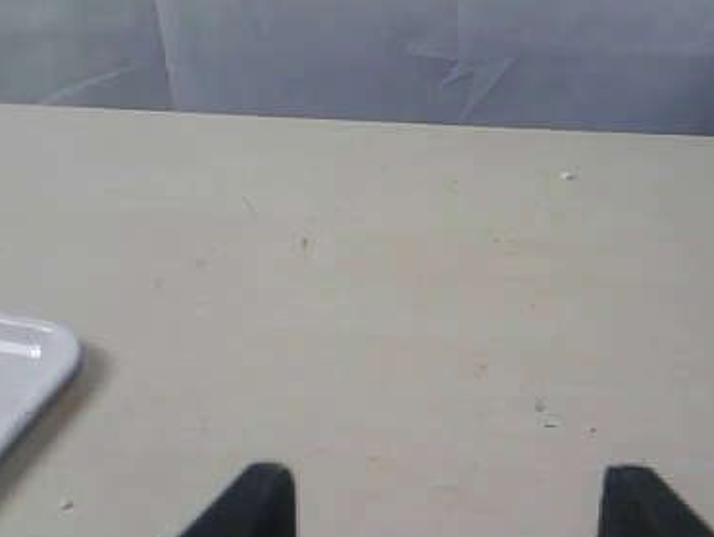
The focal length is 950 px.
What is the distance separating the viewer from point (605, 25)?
0.74 m

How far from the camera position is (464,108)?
0.79 metres

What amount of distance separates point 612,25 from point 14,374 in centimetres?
52.5

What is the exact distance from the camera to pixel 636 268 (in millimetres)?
511

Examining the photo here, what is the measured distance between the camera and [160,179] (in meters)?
0.61

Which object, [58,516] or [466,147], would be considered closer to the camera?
[58,516]

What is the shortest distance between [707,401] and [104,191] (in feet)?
1.22

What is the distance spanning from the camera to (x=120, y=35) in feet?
2.58

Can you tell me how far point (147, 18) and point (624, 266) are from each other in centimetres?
45.3

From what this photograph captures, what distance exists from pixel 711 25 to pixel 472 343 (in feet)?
1.40

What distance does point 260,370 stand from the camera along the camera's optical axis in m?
0.43

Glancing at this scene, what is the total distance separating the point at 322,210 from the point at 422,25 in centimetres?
25.4

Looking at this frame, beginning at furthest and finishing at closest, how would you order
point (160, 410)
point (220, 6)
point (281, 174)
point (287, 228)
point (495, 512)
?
1. point (220, 6)
2. point (281, 174)
3. point (287, 228)
4. point (160, 410)
5. point (495, 512)

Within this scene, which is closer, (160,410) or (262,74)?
(160,410)

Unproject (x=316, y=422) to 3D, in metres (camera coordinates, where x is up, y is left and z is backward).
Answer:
(-0.065, 0.017, -0.403)

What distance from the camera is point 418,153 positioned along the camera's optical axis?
0.65m

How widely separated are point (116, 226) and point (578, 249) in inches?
10.31

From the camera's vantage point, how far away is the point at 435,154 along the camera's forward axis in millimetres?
643

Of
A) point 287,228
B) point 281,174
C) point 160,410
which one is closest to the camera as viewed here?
point 160,410

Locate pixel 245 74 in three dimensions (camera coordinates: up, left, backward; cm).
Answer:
(15.9, 9.0, -79.1)

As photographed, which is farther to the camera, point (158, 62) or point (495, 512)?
point (158, 62)

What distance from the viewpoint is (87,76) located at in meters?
0.81

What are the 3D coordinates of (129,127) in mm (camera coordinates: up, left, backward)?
(97, 156, -680)
